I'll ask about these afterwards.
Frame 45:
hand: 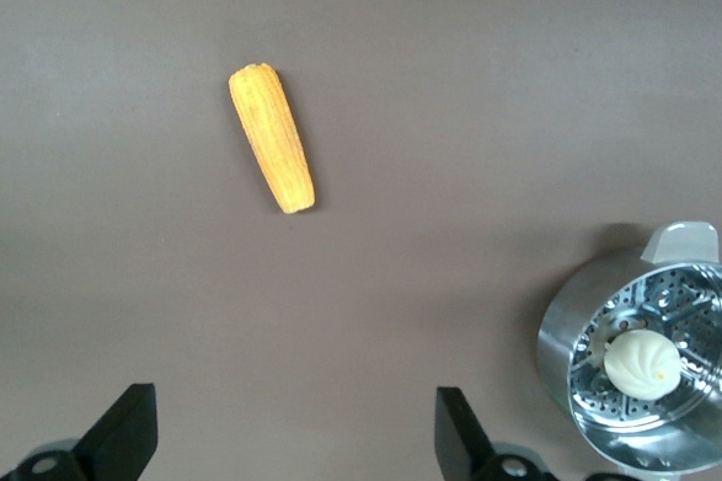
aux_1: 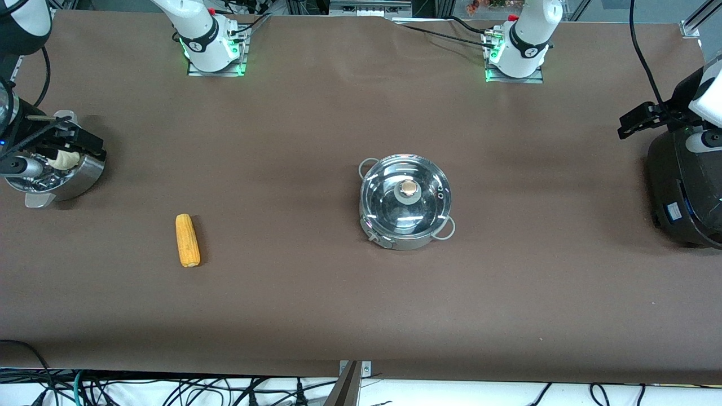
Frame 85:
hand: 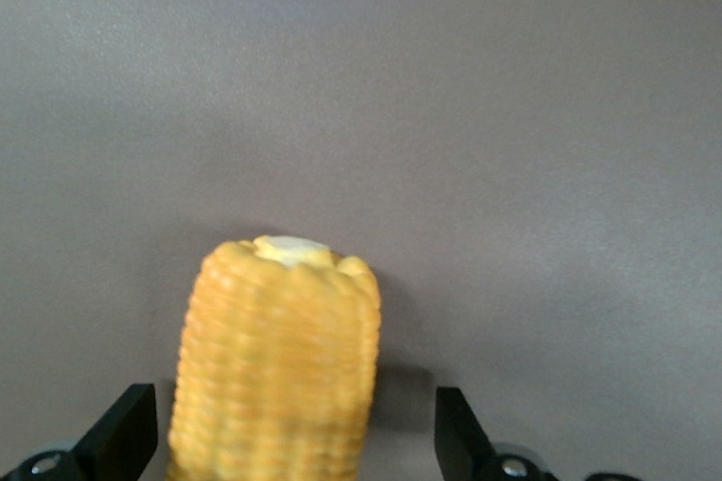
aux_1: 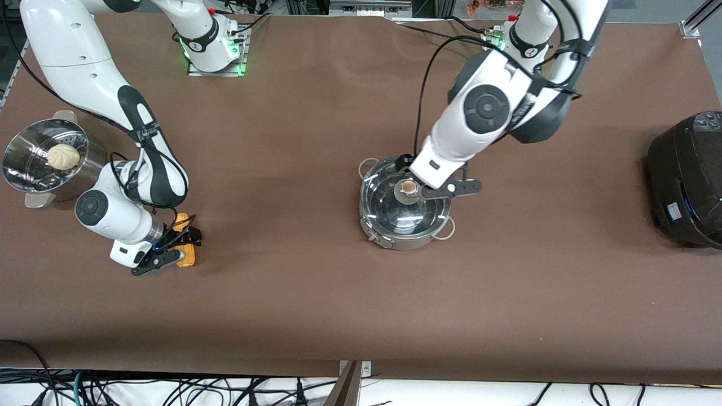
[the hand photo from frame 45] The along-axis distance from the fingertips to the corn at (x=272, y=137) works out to 0.325 m.
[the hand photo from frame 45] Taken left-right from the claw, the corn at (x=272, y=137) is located 0.045 m to the left.
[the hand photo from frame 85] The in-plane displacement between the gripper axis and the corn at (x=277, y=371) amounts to 0.003 m to the left and 0.030 m up.
